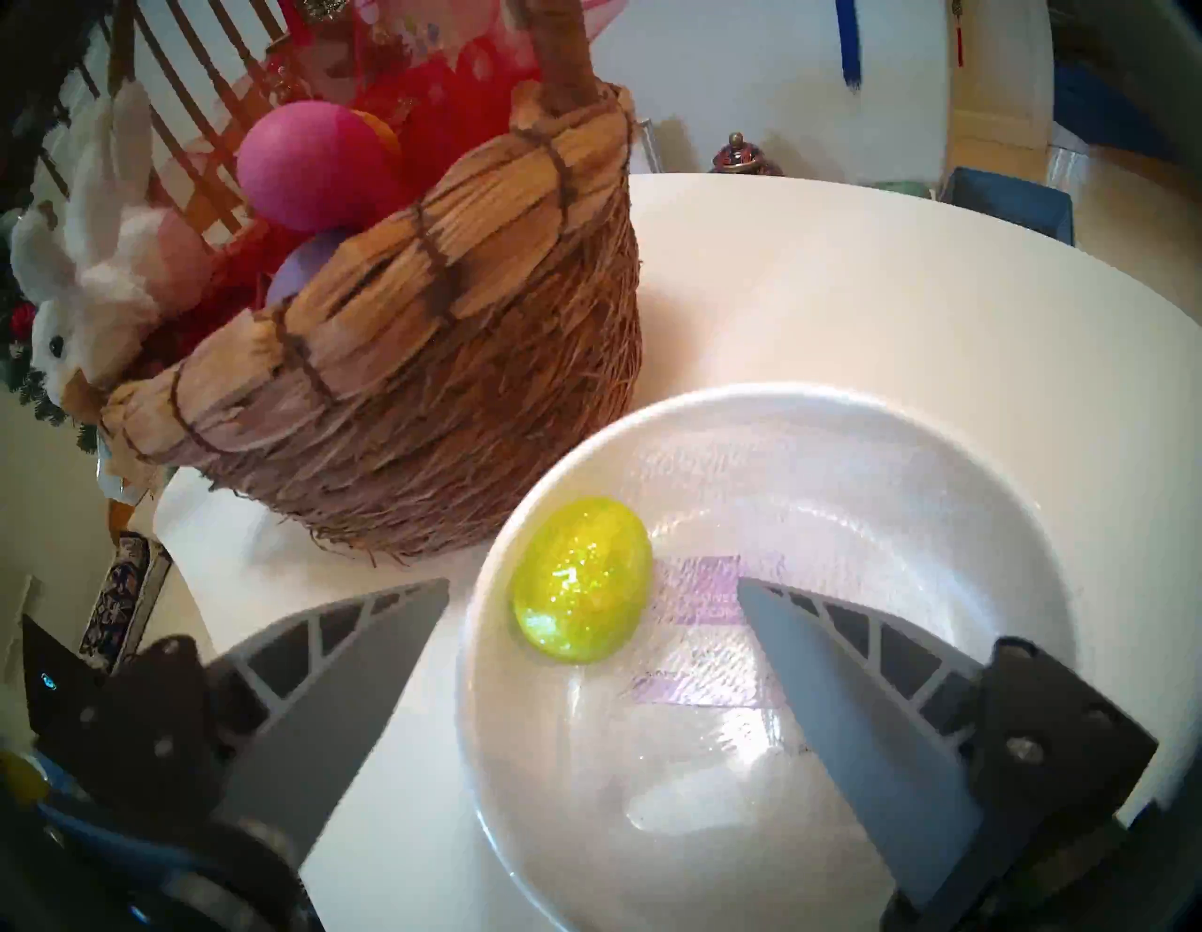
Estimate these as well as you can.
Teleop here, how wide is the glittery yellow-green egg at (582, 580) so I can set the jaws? 3.5 cm
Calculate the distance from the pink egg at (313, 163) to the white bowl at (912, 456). 17.9 cm
